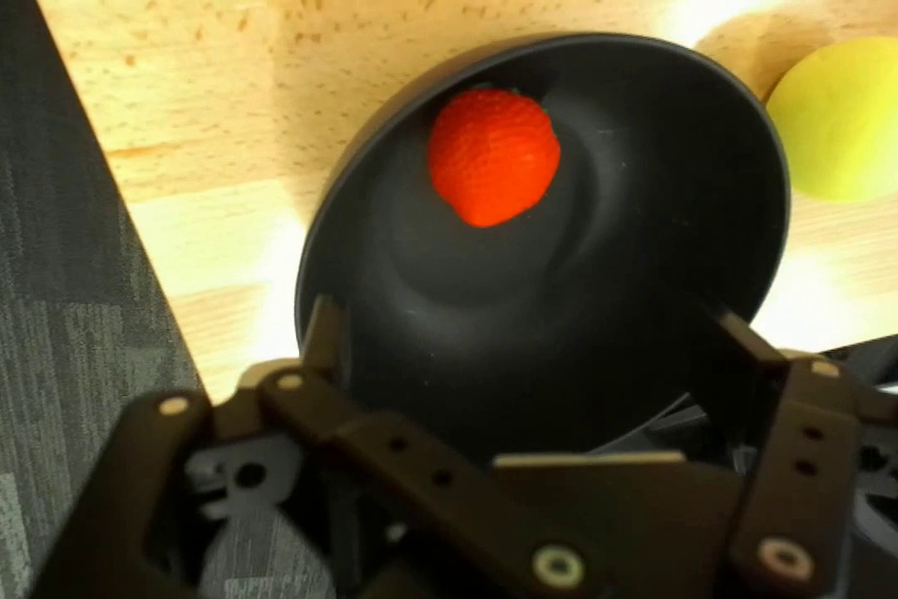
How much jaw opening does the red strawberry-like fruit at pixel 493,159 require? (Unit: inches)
I'd say 1.7 in.
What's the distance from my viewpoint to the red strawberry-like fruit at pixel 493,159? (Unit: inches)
I'd say 7.7 in.
